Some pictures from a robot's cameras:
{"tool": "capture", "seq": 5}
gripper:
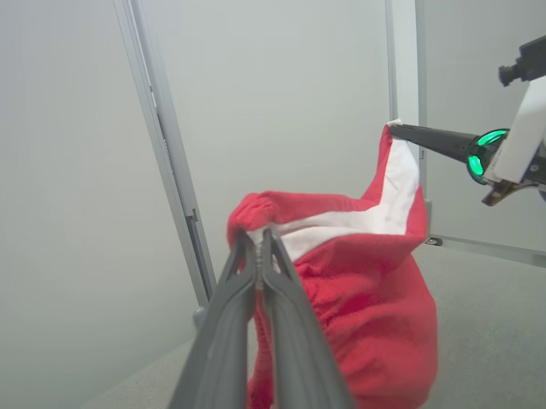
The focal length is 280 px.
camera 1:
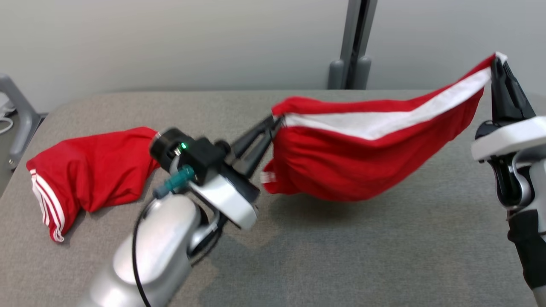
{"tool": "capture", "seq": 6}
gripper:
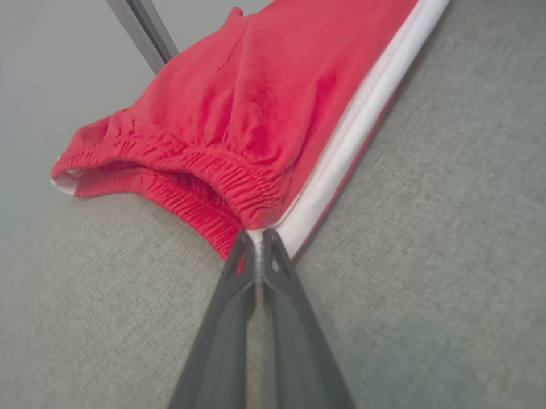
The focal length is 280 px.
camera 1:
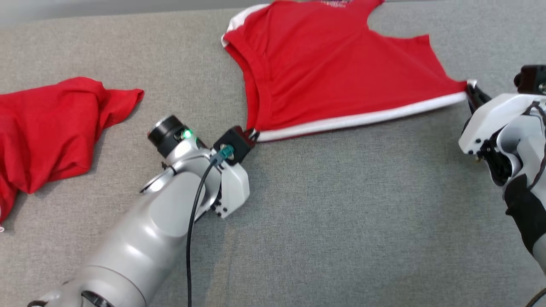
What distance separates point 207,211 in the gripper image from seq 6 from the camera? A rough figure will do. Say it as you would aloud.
thirteen centimetres
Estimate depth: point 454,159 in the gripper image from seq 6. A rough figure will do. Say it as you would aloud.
thirteen centimetres
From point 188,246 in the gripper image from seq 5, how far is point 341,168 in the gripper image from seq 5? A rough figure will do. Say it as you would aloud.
sixty-three centimetres
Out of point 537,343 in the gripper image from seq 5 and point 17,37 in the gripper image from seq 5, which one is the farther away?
point 17,37 in the gripper image from seq 5
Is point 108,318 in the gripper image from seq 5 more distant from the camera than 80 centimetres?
no
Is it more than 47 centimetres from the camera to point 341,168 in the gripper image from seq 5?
yes
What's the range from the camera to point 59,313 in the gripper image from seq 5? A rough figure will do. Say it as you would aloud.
fifty-two centimetres
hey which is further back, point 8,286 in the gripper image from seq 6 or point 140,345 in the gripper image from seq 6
point 8,286 in the gripper image from seq 6
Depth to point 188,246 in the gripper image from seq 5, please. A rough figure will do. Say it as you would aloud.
seventy centimetres
